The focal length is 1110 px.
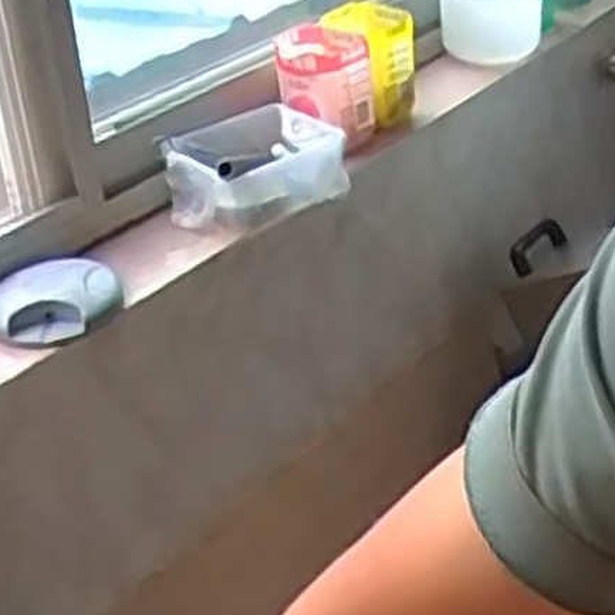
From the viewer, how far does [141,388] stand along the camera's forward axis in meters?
1.05

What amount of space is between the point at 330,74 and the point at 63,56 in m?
0.31

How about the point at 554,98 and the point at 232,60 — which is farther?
the point at 554,98

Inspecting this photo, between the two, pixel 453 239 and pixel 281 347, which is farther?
pixel 453 239

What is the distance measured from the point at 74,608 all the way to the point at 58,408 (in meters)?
0.22

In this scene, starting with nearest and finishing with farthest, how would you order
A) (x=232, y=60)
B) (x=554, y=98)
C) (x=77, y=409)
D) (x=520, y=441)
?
(x=520, y=441) → (x=77, y=409) → (x=232, y=60) → (x=554, y=98)

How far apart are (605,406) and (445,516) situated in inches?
3.45

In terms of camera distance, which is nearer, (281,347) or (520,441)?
(520,441)

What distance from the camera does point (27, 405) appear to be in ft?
3.12

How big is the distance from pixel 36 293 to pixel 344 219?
35.6cm

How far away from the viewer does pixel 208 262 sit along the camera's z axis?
1065 millimetres

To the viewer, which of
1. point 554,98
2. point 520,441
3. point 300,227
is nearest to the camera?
point 520,441

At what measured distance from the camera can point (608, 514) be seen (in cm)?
34.1

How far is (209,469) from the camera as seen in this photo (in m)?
1.18

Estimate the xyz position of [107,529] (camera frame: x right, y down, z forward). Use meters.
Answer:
(-0.189, 0.208, 1.081)

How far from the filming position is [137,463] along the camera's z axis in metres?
1.09

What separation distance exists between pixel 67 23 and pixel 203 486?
498 millimetres

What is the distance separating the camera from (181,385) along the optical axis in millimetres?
1099

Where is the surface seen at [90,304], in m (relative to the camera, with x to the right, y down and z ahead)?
(-0.189, -0.003, 0.980)

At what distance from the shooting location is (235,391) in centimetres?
117.5

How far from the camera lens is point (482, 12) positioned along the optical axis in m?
1.42

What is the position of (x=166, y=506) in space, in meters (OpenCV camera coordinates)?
(-0.140, 0.197, 1.141)

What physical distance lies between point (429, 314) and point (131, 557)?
1.578ft
